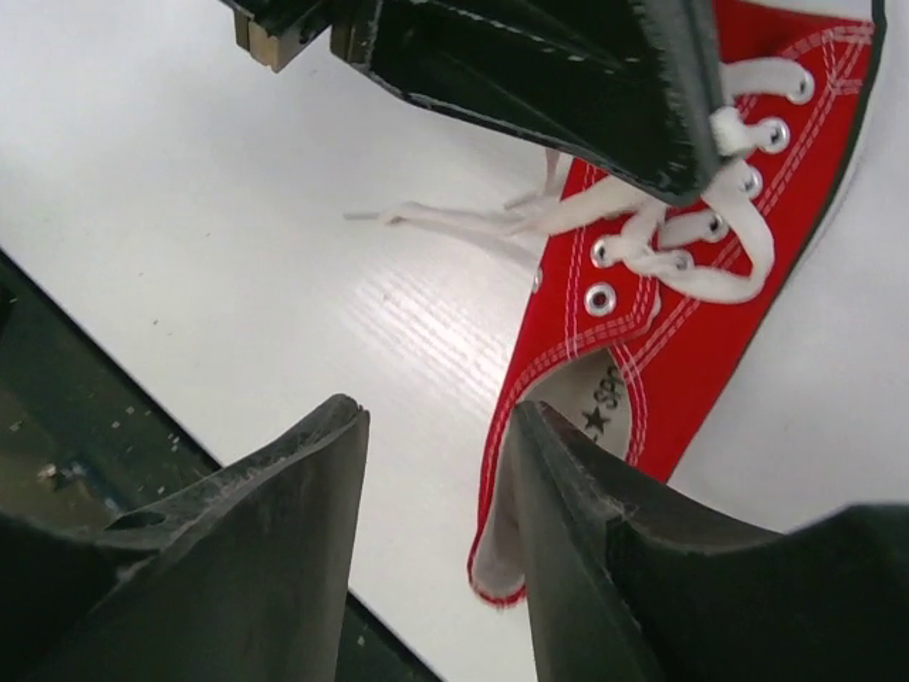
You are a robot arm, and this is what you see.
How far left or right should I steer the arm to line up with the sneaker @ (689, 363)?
7.8 cm right.

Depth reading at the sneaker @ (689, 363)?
18.9 cm.

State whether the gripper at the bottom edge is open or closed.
The gripper is open, with a gap between its two fingers.

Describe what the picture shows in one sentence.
A red canvas sneaker with white laces lies on a white surface, with dark gripper fingers at the bottom of the view and another dark mechanical part above it.

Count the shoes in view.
One shoe

